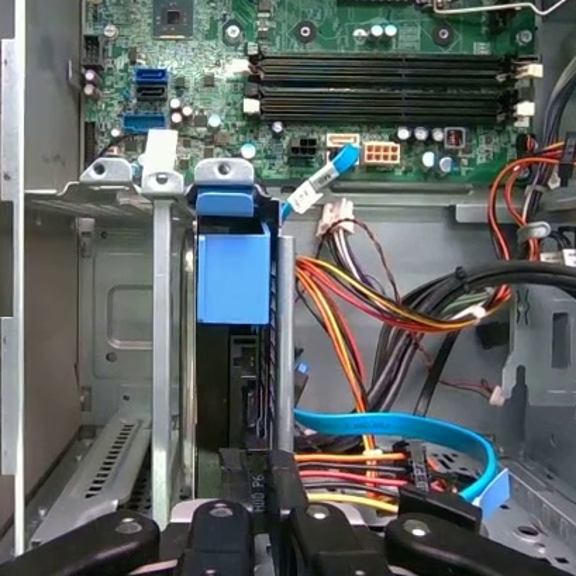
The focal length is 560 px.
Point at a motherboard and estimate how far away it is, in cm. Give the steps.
Pixel: (279, 37)
Opposite edges: (83, 43), (536, 48)
Size in the image = sqrt((536 - 83)^2 + (48 - 43)^2) = 453 px
True size: about 24.4 cm
Depth = focal length * true size / size in the image = 560 * 24.4 / 453 = 30.2 cm
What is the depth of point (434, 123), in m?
0.297
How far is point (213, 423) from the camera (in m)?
0.169
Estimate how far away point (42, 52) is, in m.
0.248
